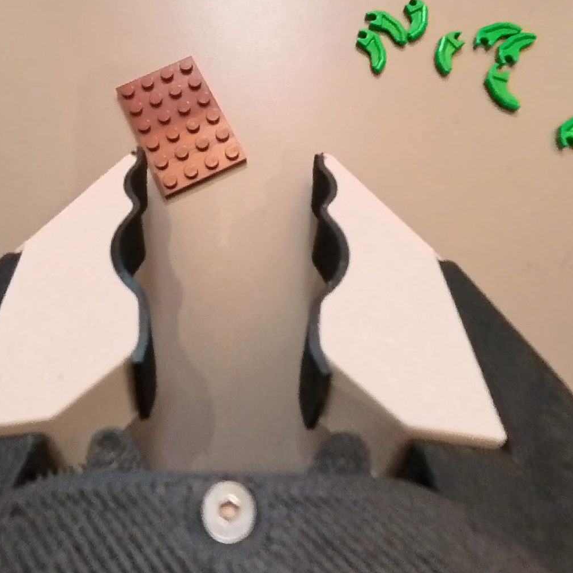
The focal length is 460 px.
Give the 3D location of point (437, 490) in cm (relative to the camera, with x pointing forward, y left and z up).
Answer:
(6.5, -1.7, -2.3)

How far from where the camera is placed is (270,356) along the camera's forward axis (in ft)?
0.49

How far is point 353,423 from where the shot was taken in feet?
0.25

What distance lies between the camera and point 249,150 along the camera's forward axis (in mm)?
158

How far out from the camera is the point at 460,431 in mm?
70

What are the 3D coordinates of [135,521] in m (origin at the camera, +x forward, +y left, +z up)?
(0.053, 0.017, -0.024)

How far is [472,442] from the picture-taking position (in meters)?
0.07

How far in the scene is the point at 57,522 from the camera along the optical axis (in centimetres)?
5.2

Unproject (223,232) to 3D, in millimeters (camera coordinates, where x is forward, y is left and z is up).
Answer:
(154, 23, 20)

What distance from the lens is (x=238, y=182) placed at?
0.514ft

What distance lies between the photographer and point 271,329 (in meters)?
0.15

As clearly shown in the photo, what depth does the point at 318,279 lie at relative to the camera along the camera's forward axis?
0.15 m
